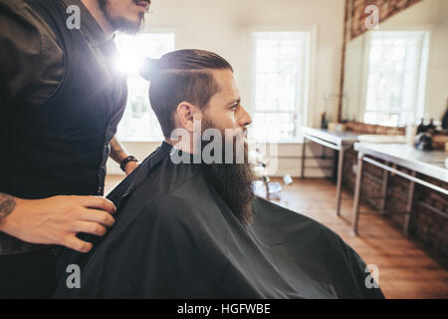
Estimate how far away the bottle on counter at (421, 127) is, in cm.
251.6
